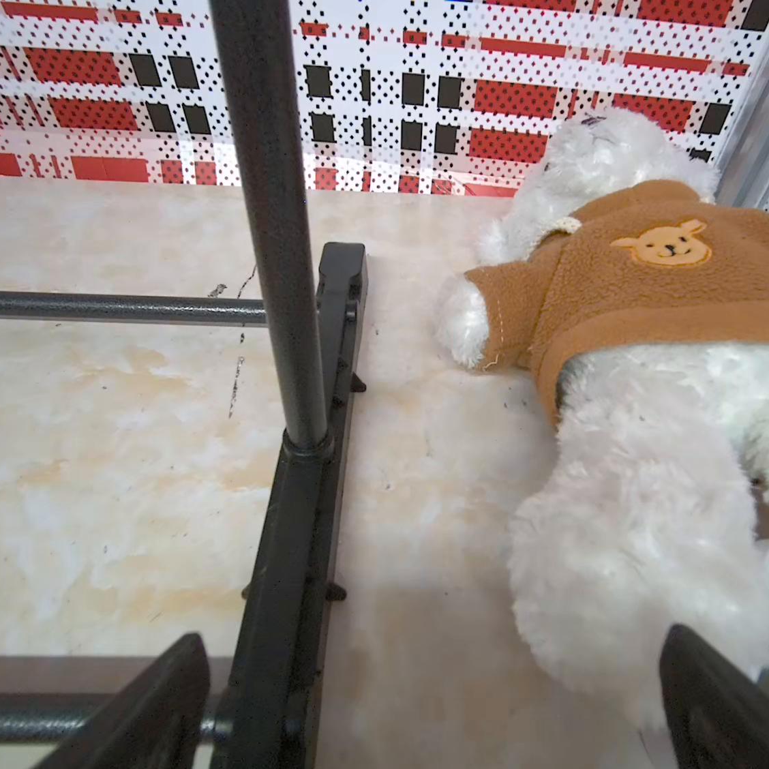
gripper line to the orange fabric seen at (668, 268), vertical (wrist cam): Up by 4.9 cm
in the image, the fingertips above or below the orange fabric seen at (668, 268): Below
